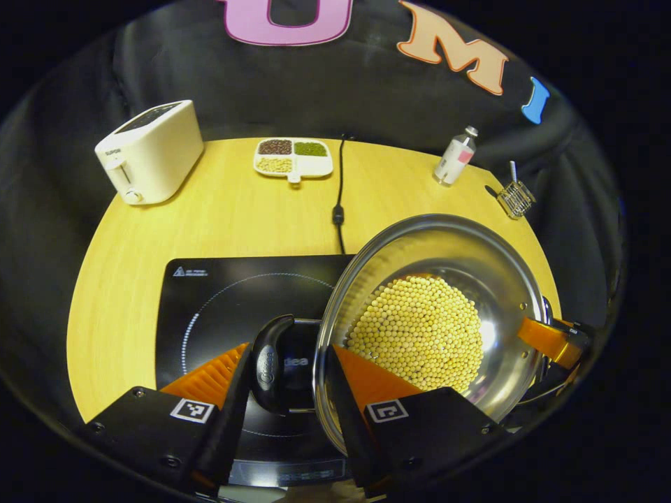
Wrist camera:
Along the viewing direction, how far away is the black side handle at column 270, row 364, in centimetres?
Close to 11.3 centimetres.

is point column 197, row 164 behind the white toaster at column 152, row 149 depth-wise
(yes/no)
Yes

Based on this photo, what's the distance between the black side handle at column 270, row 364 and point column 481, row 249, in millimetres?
223 millimetres

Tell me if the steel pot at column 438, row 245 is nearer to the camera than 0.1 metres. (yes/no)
No

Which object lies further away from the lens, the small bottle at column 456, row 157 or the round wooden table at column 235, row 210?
the small bottle

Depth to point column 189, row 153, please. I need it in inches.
About 13.2 inches from the camera.

